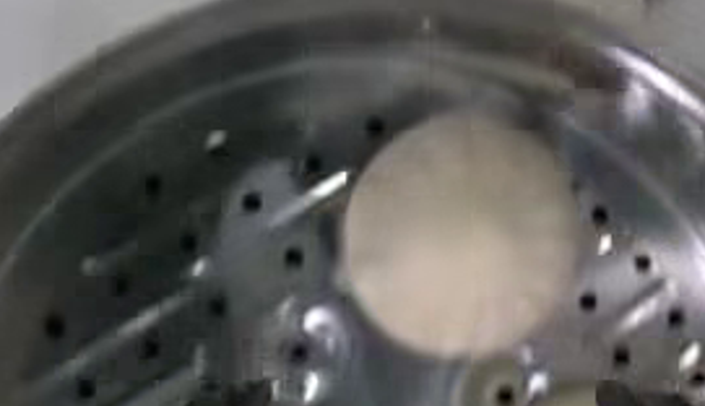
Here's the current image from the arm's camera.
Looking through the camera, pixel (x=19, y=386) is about 0.278 metres away.
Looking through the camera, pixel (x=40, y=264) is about 0.281 metres away.
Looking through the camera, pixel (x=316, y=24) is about 0.238 metres away.
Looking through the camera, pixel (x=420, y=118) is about 0.298 metres away.
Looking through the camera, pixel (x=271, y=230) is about 0.292 metres away.
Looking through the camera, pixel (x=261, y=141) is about 0.295 metres away.
